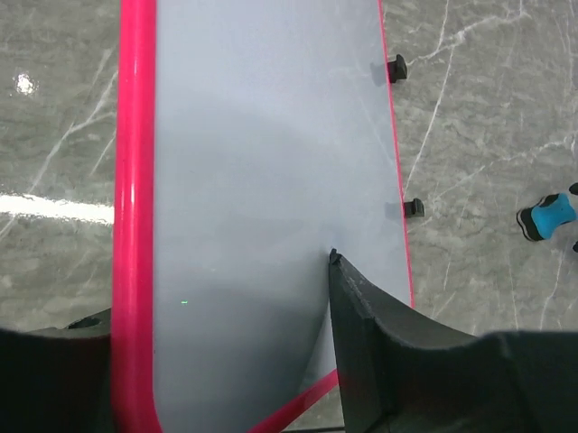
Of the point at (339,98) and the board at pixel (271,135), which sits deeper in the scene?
The point at (339,98).
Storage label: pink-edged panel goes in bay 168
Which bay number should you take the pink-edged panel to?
The pink-edged panel should go in bay 168.
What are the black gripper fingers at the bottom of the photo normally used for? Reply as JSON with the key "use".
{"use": "grasping and holding objects"}
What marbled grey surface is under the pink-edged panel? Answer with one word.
Floor
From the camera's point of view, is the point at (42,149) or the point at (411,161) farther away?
The point at (411,161).
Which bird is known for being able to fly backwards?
The hummingbird
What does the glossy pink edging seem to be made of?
Shiny plastic
